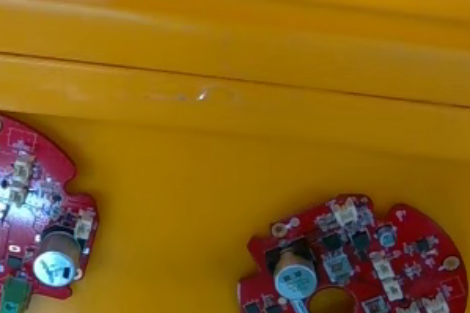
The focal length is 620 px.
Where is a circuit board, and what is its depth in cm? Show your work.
Pixel: (401, 280)
Endpoints: (239, 304), (465, 278)
Size in pixels = √((465 − 239)² + (304 − 278)²) = 227 px
Real size ≈ 9.1 cm
Depth = focal length × real size ÷ size in pixels = 620 × 9.1 ÷ 227 = 24.9 cm
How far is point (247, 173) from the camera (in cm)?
24.2
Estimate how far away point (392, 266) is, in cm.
24.5
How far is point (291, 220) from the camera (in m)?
0.24
